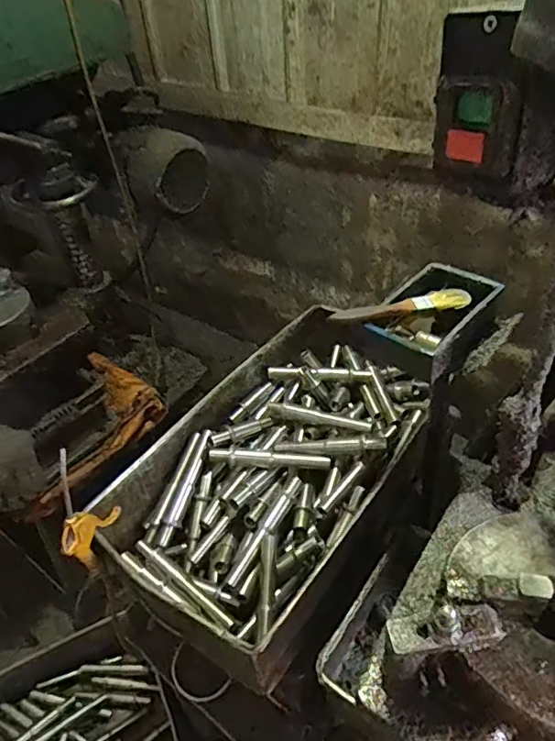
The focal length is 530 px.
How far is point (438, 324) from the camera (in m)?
0.580
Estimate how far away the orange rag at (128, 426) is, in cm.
121.3
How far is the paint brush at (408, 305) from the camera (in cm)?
58.8
